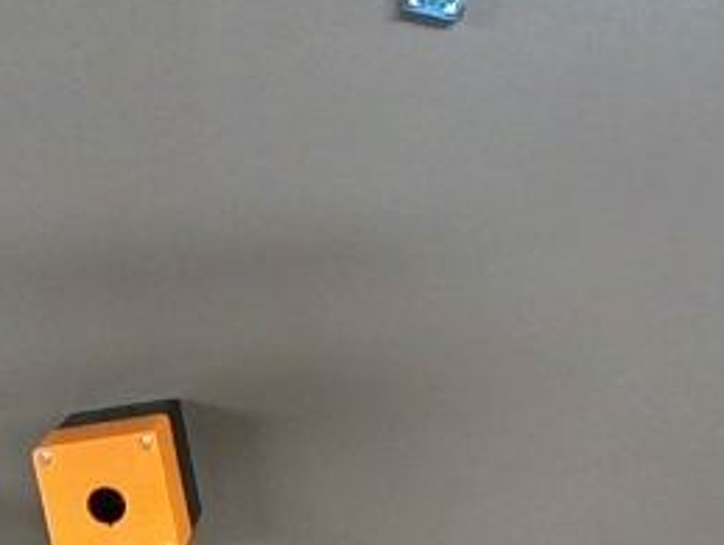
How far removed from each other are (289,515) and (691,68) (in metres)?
0.367

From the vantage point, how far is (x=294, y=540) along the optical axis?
0.693 metres

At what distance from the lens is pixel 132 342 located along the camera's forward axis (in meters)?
0.674

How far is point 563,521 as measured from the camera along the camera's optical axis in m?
0.680

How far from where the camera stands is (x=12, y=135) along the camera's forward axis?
2.143 feet

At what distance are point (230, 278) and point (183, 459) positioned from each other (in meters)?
0.113

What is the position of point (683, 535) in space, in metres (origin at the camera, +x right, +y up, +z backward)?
(0.201, -0.163, -0.678)

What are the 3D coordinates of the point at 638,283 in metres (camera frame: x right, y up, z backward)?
(0.167, -0.006, -0.648)

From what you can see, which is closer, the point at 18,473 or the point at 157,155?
the point at 157,155

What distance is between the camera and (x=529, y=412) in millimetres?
668

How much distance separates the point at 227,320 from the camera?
0.667 m

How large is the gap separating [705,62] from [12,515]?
509 mm

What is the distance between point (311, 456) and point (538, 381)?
0.147 metres

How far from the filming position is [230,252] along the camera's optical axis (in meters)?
0.659

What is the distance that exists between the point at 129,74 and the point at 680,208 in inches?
13.28

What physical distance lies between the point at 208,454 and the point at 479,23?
311 mm

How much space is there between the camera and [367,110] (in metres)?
0.637

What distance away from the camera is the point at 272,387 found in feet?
2.213

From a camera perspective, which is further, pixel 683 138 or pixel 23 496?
pixel 23 496

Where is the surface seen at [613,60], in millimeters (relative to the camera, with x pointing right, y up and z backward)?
(148, 125, -623)

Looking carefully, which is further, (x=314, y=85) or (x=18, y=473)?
(x=18, y=473)
